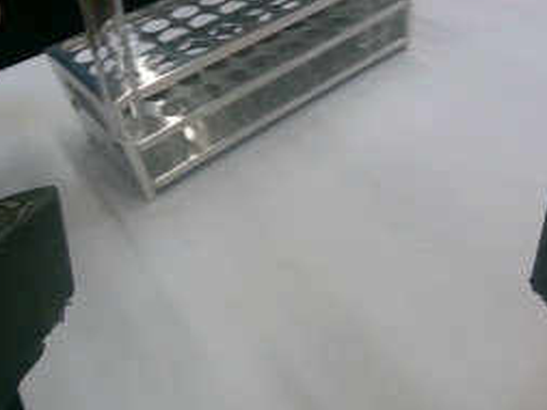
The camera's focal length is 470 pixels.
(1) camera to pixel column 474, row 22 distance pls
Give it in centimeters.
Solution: about 39.5 cm
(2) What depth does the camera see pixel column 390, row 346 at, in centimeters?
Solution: about 20.4 cm
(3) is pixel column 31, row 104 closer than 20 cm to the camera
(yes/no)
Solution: no
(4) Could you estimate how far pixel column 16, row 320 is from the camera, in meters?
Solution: about 0.068 m
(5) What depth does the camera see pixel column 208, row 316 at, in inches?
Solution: about 9.0 in
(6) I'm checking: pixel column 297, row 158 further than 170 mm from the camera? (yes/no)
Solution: yes
